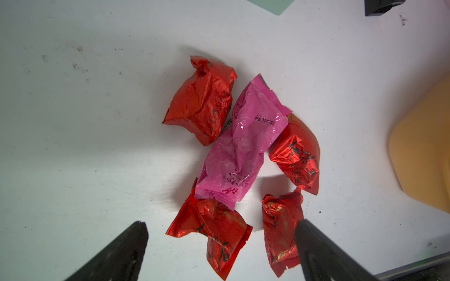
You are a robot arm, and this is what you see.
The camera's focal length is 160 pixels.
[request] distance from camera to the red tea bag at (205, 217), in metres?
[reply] about 0.148 metres
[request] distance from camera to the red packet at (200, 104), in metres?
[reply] about 0.139 metres
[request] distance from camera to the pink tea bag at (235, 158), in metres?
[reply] about 0.151 metres
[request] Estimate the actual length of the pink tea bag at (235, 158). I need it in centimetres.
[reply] about 11.3 centimetres
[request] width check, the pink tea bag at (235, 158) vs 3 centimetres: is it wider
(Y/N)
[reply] Y
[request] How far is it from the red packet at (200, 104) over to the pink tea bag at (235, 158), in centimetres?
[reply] about 5.7 centimetres
